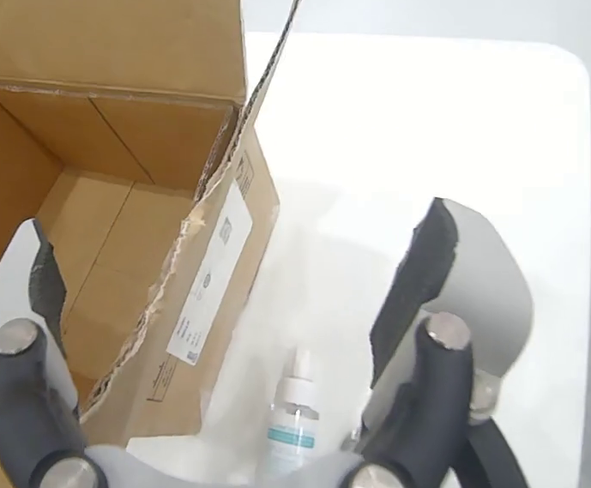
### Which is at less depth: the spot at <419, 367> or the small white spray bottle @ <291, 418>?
The spot at <419, 367>.

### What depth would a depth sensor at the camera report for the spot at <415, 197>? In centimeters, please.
About 42.4 cm.

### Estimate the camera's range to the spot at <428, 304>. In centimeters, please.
About 9.3 cm.

